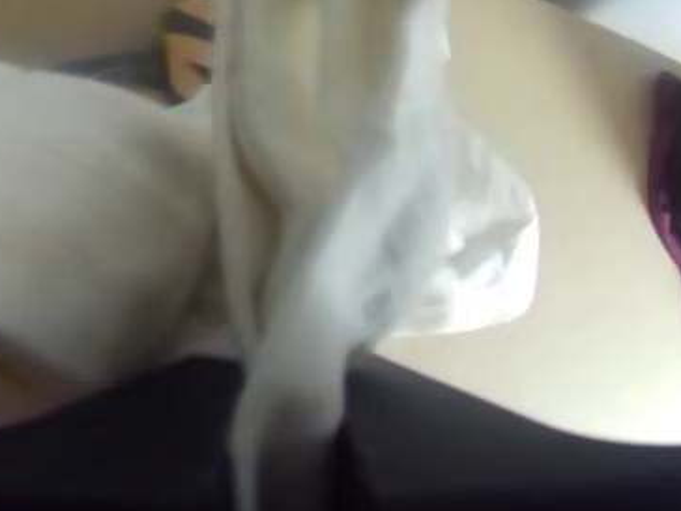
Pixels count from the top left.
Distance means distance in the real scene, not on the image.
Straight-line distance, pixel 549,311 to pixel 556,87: 0.193 meters.
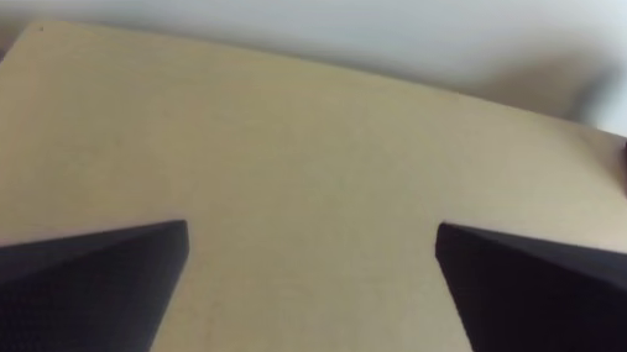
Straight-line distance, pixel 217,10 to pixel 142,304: 0.598 meters.
